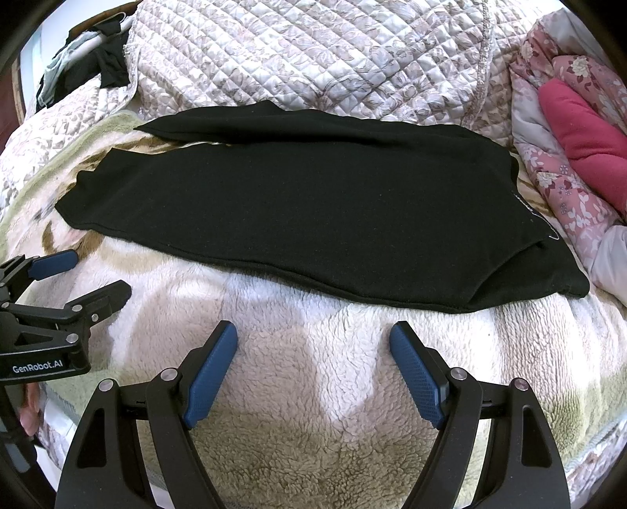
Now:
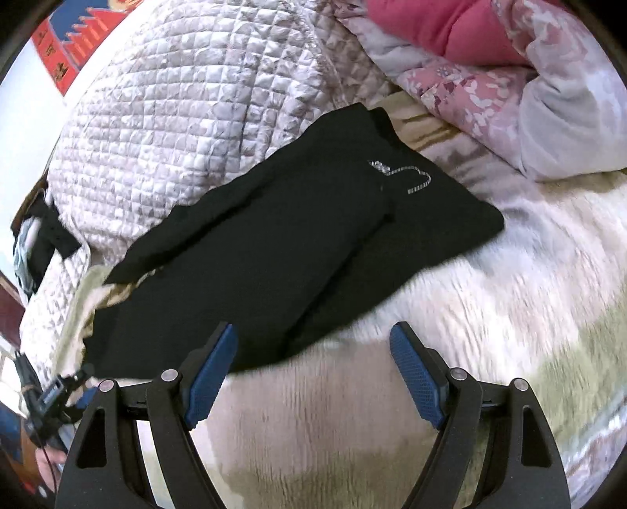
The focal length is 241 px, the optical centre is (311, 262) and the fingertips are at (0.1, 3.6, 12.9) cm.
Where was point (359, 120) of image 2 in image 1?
[505, 156]
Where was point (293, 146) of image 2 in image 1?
[447, 133]
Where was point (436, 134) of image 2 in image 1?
[541, 207]
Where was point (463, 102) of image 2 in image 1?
[573, 202]
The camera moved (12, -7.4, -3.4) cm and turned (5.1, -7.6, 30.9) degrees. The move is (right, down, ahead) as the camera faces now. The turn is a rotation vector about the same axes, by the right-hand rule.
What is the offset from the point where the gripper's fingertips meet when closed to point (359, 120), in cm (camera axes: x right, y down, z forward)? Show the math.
Same point in image 1: (505, 156)
Lens distortion: too large to triangulate
Estimated depth ≈ 23.3 cm
Right of the camera ≈ 5.4 cm
Down from the camera ≈ -15.9 cm
From the fingertips = (right, down, depth) − fingertips = (5.4, -15.9, 23.3) − (0.1, 3.6, 12.9) = (5.3, -19.5, 10.4) cm
Is that point where the fingertips would close? no
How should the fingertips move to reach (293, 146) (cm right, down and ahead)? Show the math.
Same point in image 1: (447, 133)
Lens distortion: too large to triangulate
Estimated depth ≈ 27.0 cm
Right of the camera ≈ -2.2 cm
Down from the camera ≈ -14.2 cm
From the fingertips = (right, down, depth) − fingertips = (-2.2, -14.2, 27.0) − (0.1, 3.6, 12.9) = (-2.3, -17.8, 14.1) cm
Is that point where the fingertips would close? no
